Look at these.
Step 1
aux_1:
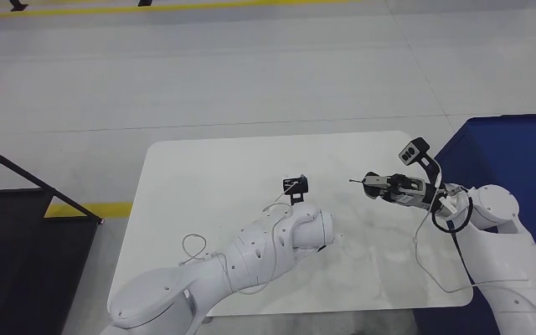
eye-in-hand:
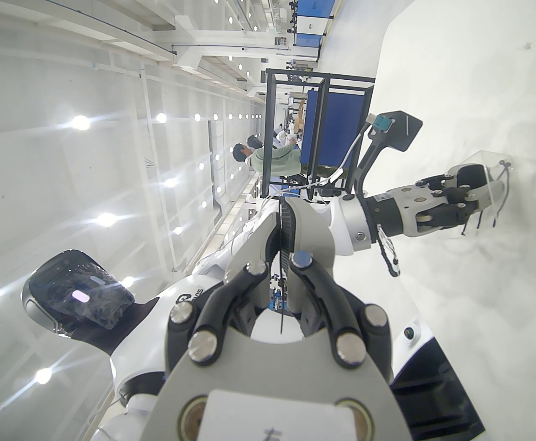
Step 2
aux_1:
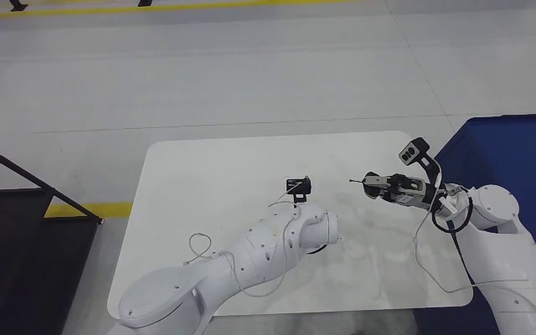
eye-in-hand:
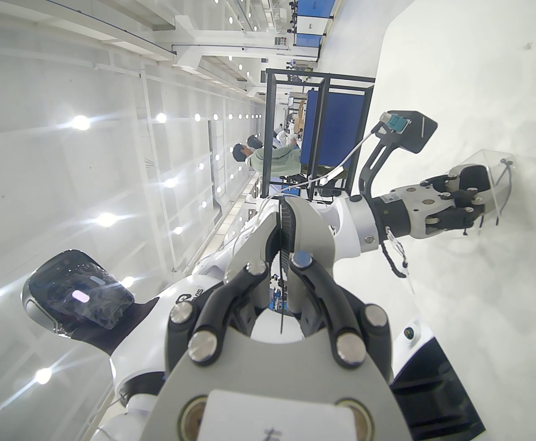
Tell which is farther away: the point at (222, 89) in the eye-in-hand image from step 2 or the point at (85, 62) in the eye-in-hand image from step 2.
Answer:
The point at (222, 89) in the eye-in-hand image from step 2 is more distant.
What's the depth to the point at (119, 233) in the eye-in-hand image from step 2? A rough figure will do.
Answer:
The depth is 348 cm.
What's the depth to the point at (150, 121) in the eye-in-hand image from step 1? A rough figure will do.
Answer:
About 389 cm.
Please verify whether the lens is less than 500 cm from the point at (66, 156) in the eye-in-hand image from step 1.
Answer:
Yes
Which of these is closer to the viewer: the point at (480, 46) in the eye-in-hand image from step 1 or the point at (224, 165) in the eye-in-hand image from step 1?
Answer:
Should be the point at (480, 46) in the eye-in-hand image from step 1.
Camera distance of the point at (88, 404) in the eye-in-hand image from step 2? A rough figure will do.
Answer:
That's 281 cm.
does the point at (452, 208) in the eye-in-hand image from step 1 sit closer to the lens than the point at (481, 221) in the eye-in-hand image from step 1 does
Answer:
Yes
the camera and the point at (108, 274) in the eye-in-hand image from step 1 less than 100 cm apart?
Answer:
Yes
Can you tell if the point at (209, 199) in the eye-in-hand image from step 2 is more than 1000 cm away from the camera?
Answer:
No
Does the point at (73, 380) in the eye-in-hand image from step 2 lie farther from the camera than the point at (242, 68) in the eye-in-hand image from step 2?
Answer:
No
